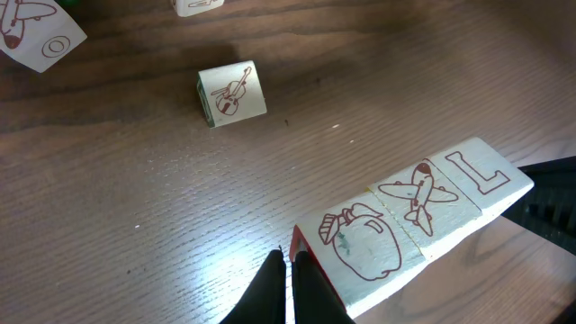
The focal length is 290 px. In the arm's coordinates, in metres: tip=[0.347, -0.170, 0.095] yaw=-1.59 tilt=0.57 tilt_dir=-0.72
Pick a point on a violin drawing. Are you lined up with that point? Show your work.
Violin drawing: at (230, 94)
Where the gripper would land: (228, 208)
Offset right in the image ≈ -0.005 m
Offset up in the image ≈ 0.068 m
Image right, in the arm's axes = (cos(yaw), sin(yaw)) = (cos(-1.59), sin(-1.59)) = (-0.019, -1.000)
Image up, in the arm's axes = (-sin(yaw), cos(yaw)) = (1.000, -0.019)
Move = offset right × image right + offset up × image up = -0.005 × (-0.019, -1.000) + 0.068 × (1.000, -0.019) = (0.068, 0.004) m
Goal = tip + move = (0.347, -0.170) + (0.068, 0.004) = (0.415, -0.166) m
Distance to move = √(0.068² + 0.004²) = 0.068 m
Lined up (within 0.02 m)? 0.068 ≥ 0.02, so no
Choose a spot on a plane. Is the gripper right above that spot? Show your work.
Plane: at (418, 192)
Where the gripper would land: (228, 208)
Offset right in the image ≈ 0.046 m
Offset up in the image ≈ 0.024 m
Image right, in the arm's axes = (cos(yaw), sin(yaw)) = (cos(-1.59), sin(-1.59)) = (-0.019, -1.000)
Image up, in the arm's axes = (-sin(yaw), cos(yaw)) = (1.000, -0.019)
Move = offset right × image right + offset up × image up = 0.046 × (-0.019, -1.000) + 0.024 × (1.000, -0.019) = (0.023, -0.046) m
Goal = tip + move = (0.347, -0.170) + (0.023, -0.046) = (0.370, -0.216) m
Distance to move = √(0.023² + (-0.046)²) = 0.051 m
Lined up (within 0.02 m)? 0.051 ≥ 0.02, so no
